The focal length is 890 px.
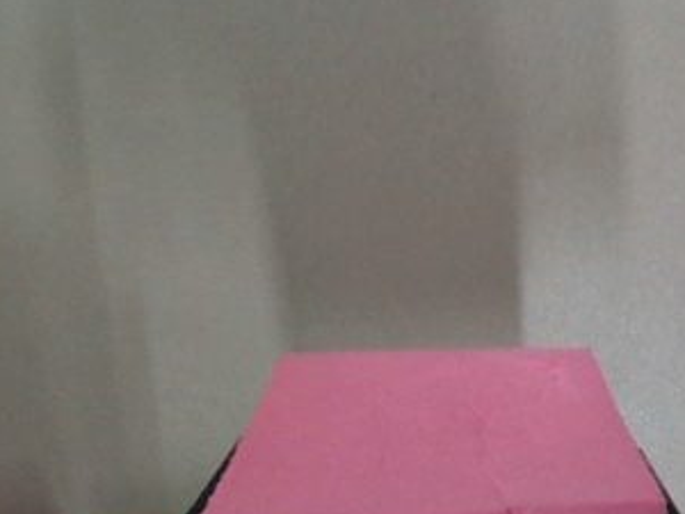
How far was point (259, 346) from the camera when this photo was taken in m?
0.25

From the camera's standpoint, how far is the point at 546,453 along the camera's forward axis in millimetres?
126

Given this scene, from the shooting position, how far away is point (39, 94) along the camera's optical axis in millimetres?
248

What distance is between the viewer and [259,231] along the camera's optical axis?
0.24 m

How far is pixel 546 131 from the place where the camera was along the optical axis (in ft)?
0.75

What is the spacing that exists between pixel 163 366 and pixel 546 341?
10.5cm

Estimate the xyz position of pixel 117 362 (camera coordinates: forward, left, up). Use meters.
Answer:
(0.259, 0.060, -0.028)

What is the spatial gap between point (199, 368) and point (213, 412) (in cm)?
1.3

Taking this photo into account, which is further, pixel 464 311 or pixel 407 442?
pixel 464 311

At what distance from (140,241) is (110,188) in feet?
0.05

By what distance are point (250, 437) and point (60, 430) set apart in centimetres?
14.4

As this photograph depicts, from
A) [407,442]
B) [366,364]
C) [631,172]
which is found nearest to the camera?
[407,442]

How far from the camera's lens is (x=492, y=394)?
0.15 metres

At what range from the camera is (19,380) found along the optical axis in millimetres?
265

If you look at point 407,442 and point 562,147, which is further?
point 562,147

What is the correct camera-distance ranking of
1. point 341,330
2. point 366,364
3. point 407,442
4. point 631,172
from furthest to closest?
point 341,330 → point 631,172 → point 366,364 → point 407,442

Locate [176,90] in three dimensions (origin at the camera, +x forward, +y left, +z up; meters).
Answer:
(0.242, 0.043, 0.044)

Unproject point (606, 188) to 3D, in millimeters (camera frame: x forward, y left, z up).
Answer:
(228, -70, 18)

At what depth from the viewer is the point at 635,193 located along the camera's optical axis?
22.7 cm

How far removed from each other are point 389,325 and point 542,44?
0.09m

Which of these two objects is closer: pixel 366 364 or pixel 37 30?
pixel 366 364

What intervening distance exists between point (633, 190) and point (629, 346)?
0.04m

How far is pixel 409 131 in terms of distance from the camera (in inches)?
9.20
